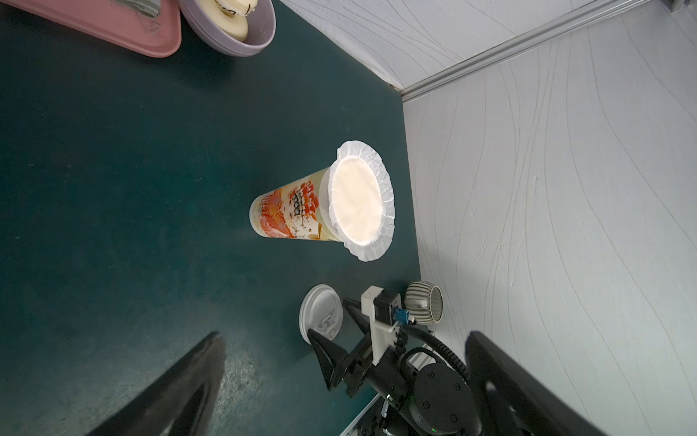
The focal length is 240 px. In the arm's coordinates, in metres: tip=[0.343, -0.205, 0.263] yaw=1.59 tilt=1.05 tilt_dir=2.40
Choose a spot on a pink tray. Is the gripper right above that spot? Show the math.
Pink tray: at (102, 19)
Going straight down, the gripper lands at: (160, 298)
Gap right in the picture ≈ -0.080 m
Gap up in the picture ≈ 0.250 m
Picture right, in the arm's axes = (cos(yaw), sin(yaw)) = (cos(1.59), sin(1.59)) = (-0.019, 1.000)
Picture up, in the arm's axes = (-sin(yaw), cos(yaw)) = (-1.000, -0.019)
Move = gap right × picture right + gap up × picture up = -0.080 × (-0.019, 1.000) + 0.250 × (-1.000, -0.019) = (-0.248, -0.085) m
New position = tip + move = (0.343, -0.205) + (-0.248, -0.085) = (0.095, -0.290) m
Length of the move = √((-0.248)² + (-0.085)²) = 0.262 m
Lined up (within 0.02 m)? 0.262 ≥ 0.02, so no
